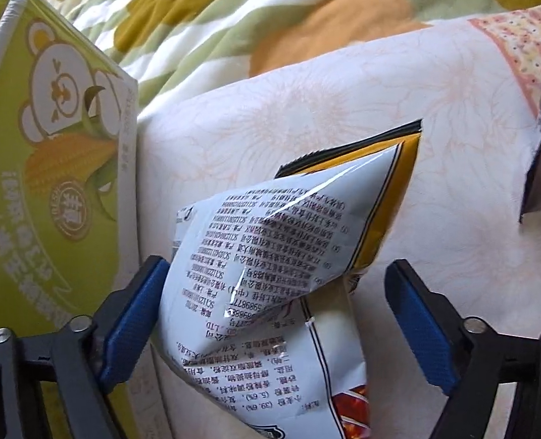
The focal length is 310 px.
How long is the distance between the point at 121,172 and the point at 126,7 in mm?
568

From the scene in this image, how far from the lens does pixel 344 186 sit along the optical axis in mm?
72

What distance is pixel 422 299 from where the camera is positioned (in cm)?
8.5

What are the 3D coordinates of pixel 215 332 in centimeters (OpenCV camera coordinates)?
(-1.4, 2.9, 7.5)

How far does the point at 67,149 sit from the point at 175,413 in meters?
0.14

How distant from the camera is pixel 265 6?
358 millimetres

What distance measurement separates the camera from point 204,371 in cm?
7.8

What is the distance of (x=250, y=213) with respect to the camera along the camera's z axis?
79 millimetres

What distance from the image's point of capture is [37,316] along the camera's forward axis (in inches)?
3.47

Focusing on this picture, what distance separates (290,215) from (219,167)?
3.63 inches

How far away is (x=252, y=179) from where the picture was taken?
15.0 centimetres

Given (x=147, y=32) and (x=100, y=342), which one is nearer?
(x=100, y=342)

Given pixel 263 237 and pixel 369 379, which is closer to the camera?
pixel 263 237

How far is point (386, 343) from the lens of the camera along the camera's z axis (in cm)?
12.2

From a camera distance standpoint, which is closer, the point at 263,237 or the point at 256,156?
the point at 263,237

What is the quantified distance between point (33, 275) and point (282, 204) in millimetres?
97

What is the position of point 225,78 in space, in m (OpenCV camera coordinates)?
(-0.058, -0.175, 0.359)

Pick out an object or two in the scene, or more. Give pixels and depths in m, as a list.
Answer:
- pale floral cloth [456, 153]: 0.127 m
